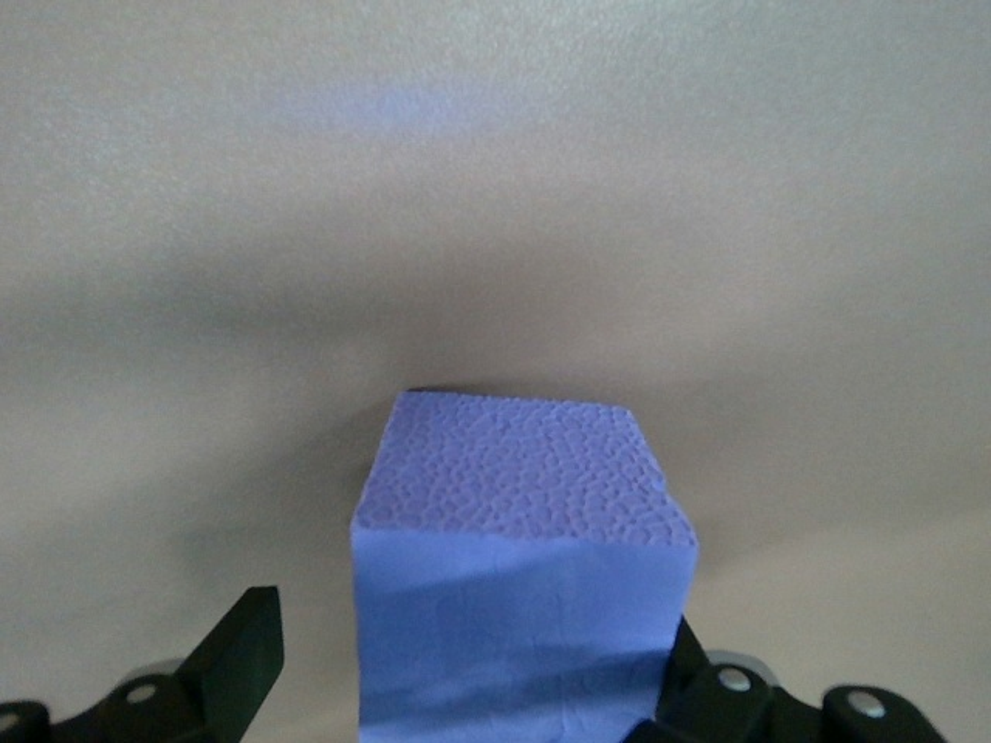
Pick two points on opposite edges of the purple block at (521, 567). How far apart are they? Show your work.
True span ≈ 6.0 cm
Endpoints: (352, 567), (694, 567)
Span in the image = 694 − 352 = 342 px
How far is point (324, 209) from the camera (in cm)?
13.4
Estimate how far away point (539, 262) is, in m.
0.14
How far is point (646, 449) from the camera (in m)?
0.13
